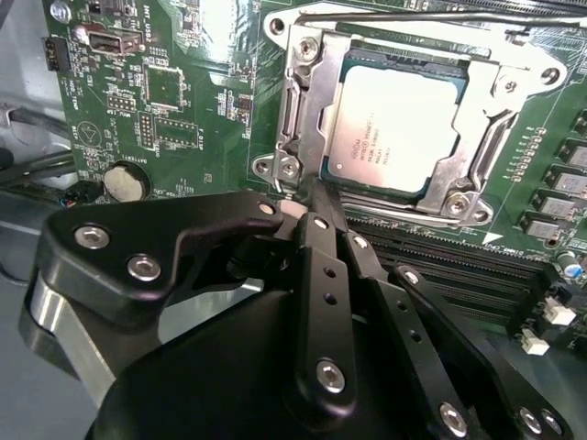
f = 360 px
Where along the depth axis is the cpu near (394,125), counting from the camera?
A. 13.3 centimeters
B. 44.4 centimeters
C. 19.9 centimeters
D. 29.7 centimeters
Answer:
A.
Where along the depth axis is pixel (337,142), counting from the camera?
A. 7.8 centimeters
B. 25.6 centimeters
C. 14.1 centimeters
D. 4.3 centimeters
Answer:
C.
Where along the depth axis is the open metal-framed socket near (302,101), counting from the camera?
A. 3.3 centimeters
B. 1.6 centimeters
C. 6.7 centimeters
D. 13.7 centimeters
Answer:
D.
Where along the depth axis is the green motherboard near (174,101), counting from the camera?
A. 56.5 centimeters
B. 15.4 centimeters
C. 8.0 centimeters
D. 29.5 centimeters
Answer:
B.
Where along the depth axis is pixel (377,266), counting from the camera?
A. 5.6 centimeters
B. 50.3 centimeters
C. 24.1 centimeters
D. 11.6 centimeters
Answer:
D.
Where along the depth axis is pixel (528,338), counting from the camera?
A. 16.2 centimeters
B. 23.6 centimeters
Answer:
A.
